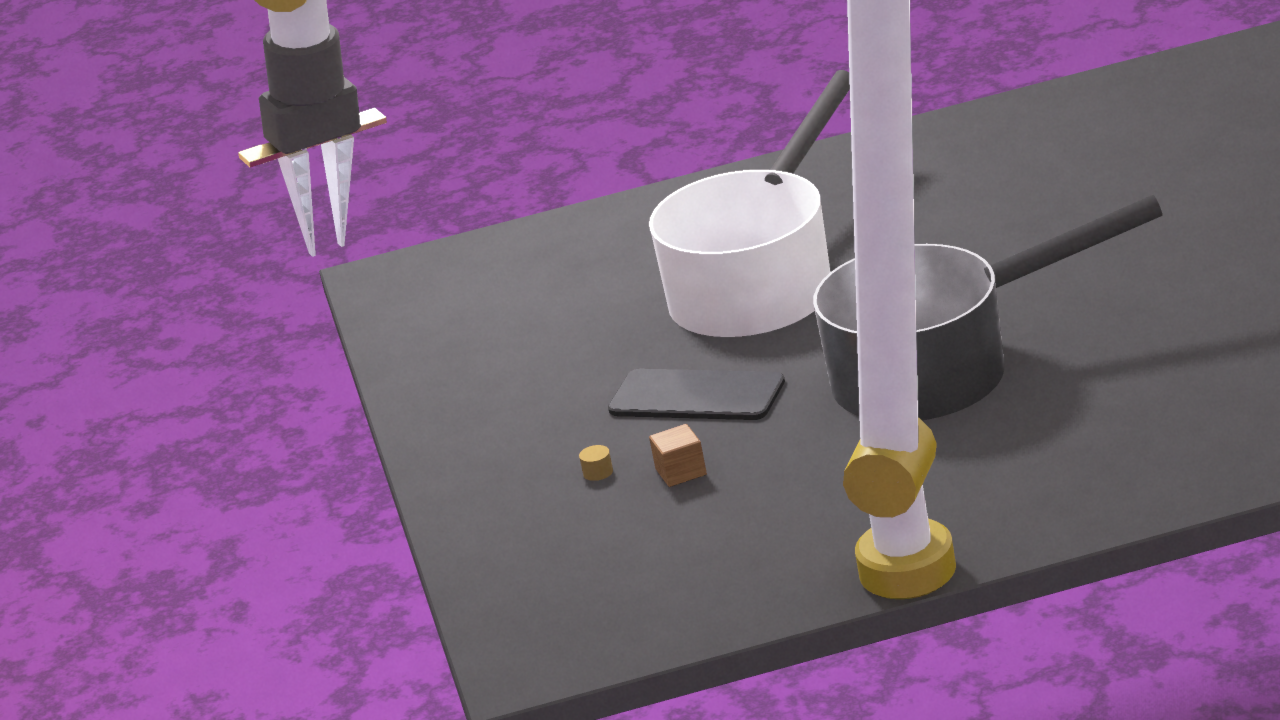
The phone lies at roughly 3.5 metres from the camera.
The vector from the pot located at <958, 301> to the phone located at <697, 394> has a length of 0.3 metres.
